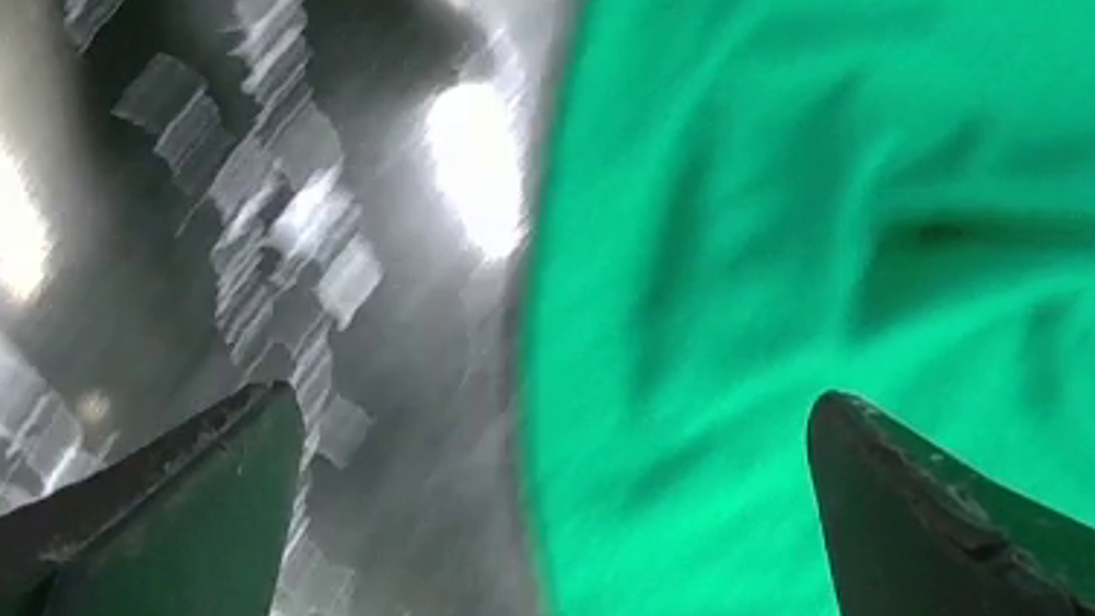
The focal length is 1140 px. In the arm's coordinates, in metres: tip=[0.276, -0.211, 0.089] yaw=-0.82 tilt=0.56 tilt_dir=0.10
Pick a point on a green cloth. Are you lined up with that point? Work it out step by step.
Green cloth: at (1032, 74)
Where the gripper would land: (414, 212)
Error right in the picture ~ 0.136 m
Error up in the picture ~ 0.018 m
Picture right, in the arm's axes = (cos(yaw), sin(yaw)) = (cos(-0.82), sin(-0.82)) = (0.682, -0.731)
Picture up, in the arm's axes = (-sin(yaw), cos(yaw)) = (0.731, 0.682)
Move = error right * picture right + error up * picture up = 0.136 * (0.682, -0.731) + 0.018 * (0.731, 0.682) = (0.106, -0.087) m
Target = tip + move = (0.276, -0.211) + (0.106, -0.087) = (0.382, -0.298) m
Distance to move = sqrt(0.106**2 + (-0.087)**2) = 0.137 m
Lined up (within 0.02 m)? 0.137 >= 0.02, so no
